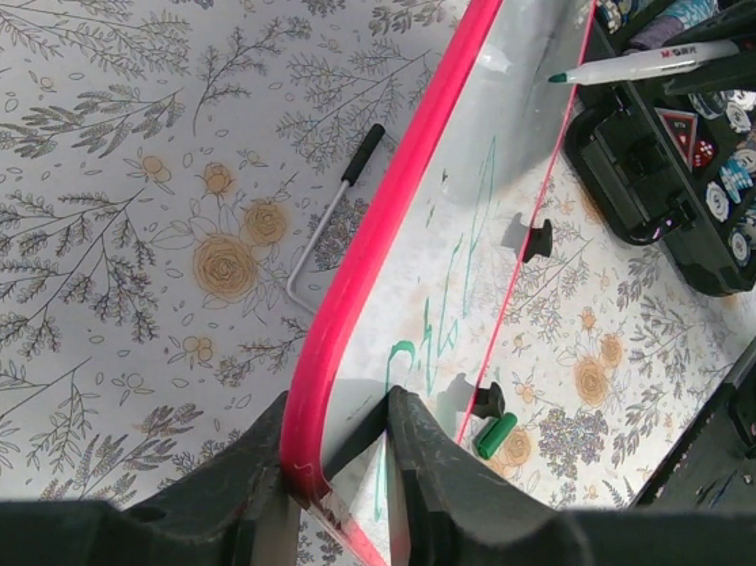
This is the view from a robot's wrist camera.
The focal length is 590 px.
Q: Distance of the white marker from the gripper fingertips?
A: ~19.2 centimetres
